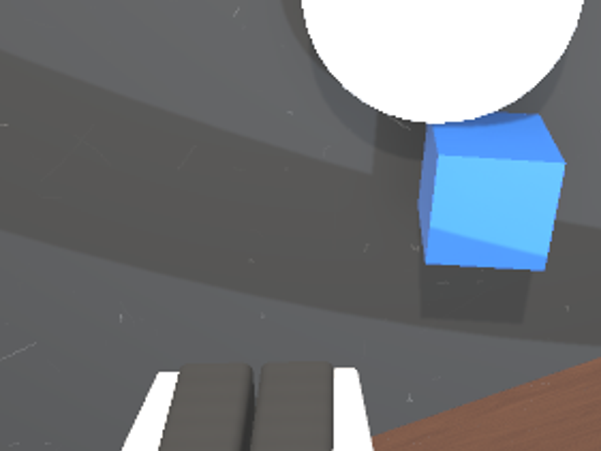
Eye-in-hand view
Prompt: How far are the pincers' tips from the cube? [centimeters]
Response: 29.1

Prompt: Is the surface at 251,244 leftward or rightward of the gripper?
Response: left

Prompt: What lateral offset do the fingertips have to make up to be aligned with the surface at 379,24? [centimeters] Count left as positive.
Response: -2.7

